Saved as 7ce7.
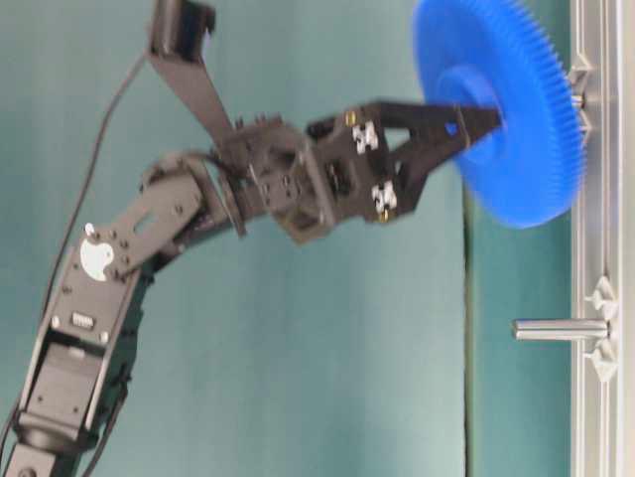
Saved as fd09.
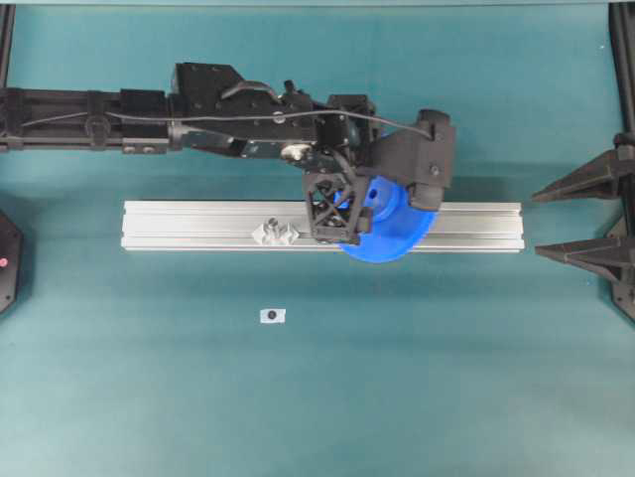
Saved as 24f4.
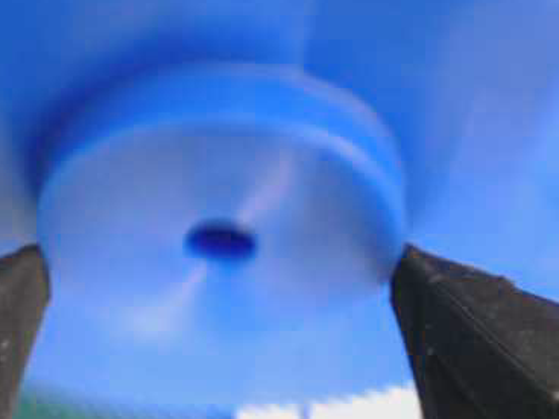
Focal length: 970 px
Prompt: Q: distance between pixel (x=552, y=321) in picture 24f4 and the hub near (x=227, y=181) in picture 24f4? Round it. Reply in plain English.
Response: I'd say 0.06 m.

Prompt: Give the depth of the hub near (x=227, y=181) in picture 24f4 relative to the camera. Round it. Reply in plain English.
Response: Estimated at 0.15 m.

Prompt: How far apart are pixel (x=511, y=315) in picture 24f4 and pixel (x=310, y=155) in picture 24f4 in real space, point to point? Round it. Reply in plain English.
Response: Best guess: 0.04 m.

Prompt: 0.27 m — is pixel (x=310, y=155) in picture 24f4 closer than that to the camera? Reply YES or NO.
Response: YES

